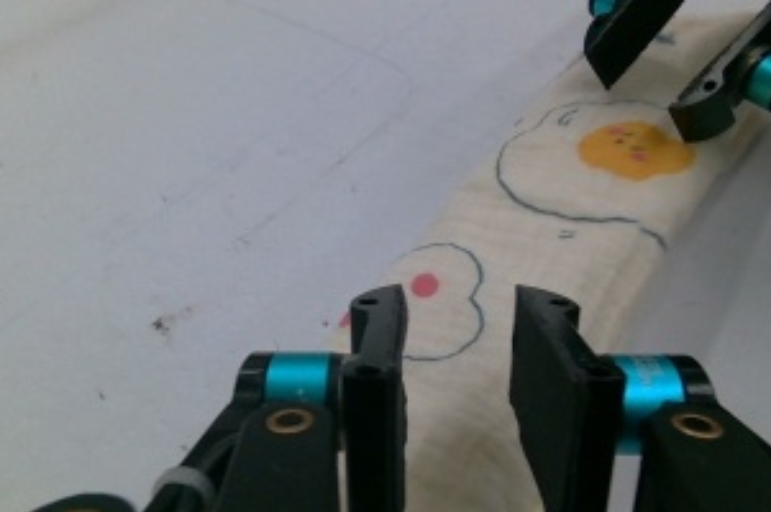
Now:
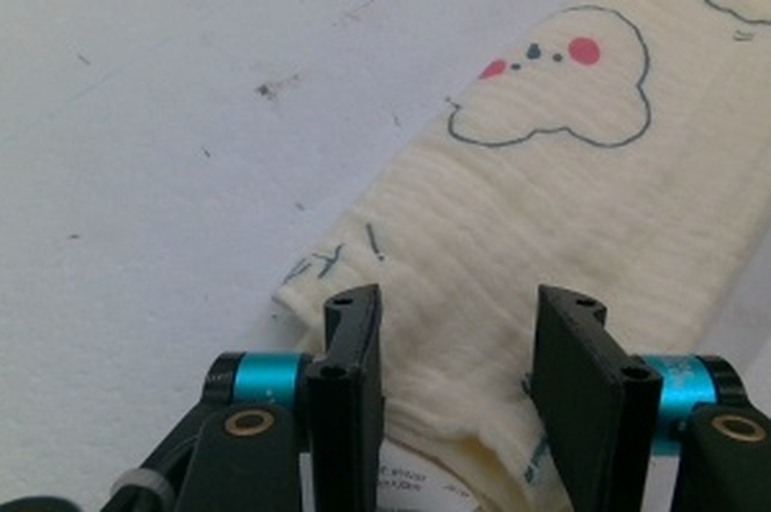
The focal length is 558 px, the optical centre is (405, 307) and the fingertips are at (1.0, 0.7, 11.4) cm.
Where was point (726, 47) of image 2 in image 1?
[551, 245]
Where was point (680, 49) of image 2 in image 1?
[509, 259]
